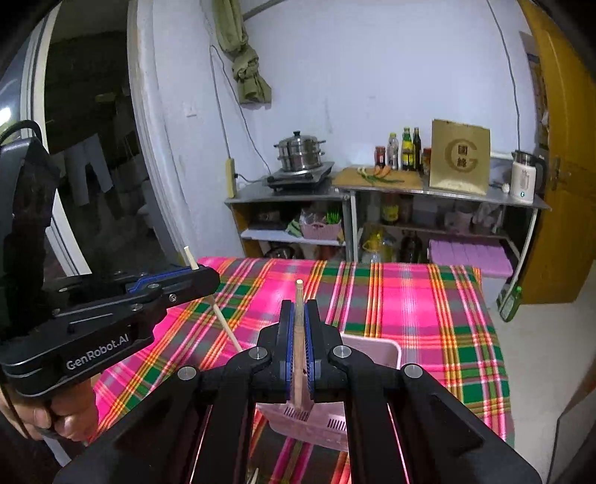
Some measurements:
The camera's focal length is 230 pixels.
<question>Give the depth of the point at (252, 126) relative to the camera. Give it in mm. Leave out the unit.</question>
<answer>1432</answer>
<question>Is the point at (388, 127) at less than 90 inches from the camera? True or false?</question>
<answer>true</answer>
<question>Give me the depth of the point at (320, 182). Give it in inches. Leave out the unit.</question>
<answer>48.2</answer>
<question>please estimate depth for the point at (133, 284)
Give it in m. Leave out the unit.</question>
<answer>0.120</answer>
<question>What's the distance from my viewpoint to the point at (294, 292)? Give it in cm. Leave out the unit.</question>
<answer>50.3</answer>
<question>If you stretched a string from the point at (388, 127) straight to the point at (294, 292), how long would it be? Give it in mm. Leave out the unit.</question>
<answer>1208</answer>
